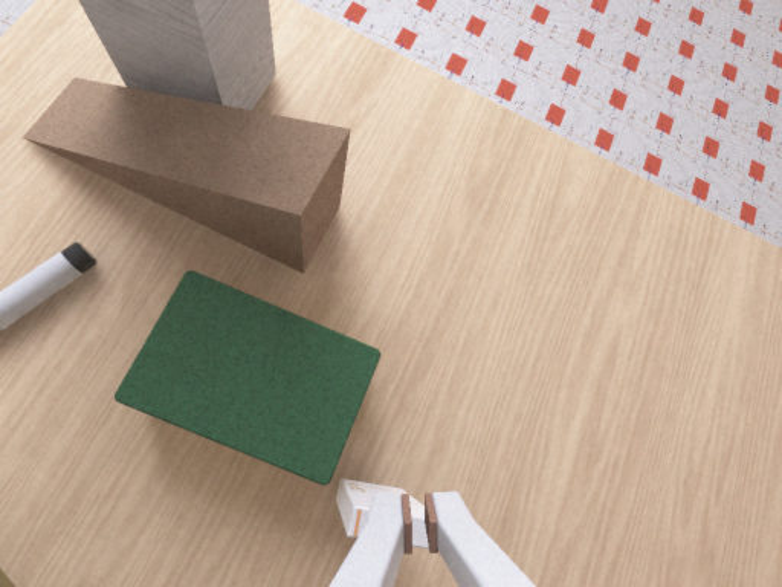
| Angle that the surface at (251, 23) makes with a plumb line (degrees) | 0 |
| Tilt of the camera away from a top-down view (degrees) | 18 |
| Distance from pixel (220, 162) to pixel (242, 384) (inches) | 4 |
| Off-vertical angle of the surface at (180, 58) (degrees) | 0 |
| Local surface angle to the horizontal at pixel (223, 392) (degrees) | 0 |
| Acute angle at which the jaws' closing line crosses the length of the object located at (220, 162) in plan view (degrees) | 25 |
